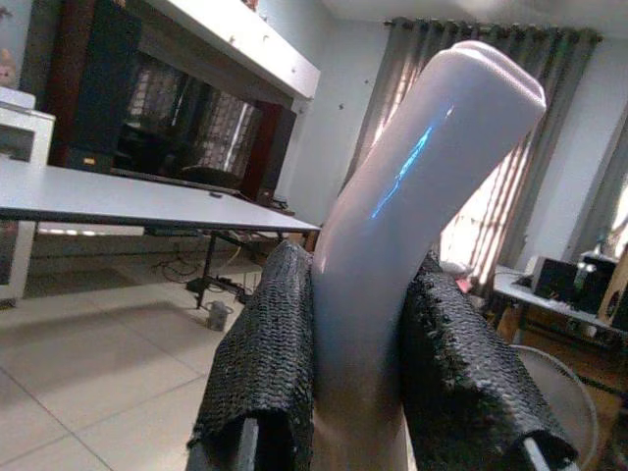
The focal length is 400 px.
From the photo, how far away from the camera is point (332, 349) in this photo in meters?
0.08

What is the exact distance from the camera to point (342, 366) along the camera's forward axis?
0.08 m

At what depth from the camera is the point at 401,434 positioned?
8.3 centimetres

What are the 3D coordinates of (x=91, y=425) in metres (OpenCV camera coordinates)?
(-0.610, 0.526, 1.095)

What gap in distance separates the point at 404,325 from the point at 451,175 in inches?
1.18

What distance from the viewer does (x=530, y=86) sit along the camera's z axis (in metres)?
0.09

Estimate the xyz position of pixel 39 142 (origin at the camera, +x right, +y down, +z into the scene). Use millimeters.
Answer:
(-1000, -332, 1450)

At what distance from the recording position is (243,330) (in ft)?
0.23

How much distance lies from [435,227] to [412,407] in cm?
3.4

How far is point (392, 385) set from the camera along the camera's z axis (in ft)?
0.25

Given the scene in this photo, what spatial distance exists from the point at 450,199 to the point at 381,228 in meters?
0.02

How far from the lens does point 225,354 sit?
0.07 meters

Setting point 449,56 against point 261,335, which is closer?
point 261,335

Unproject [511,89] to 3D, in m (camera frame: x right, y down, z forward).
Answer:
(0.035, -0.026, 0.071)

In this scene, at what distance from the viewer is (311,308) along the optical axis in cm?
7.7

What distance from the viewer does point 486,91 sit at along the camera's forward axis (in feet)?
0.23

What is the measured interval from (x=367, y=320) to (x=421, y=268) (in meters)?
0.02

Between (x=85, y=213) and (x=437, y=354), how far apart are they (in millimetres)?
946

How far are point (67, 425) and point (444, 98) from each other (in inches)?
52.36
